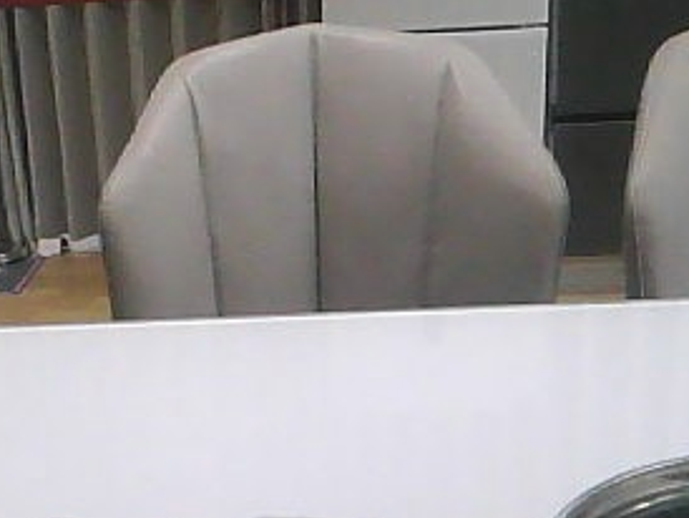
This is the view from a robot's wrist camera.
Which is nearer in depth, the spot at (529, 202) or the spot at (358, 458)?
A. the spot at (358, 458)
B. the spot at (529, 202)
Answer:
A.
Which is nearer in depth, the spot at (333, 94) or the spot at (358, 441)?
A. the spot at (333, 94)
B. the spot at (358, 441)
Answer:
B.
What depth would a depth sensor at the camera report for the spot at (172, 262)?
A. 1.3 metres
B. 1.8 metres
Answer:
A.
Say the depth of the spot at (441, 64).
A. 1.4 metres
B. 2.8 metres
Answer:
A.
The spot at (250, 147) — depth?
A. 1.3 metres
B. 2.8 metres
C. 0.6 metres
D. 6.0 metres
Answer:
A.
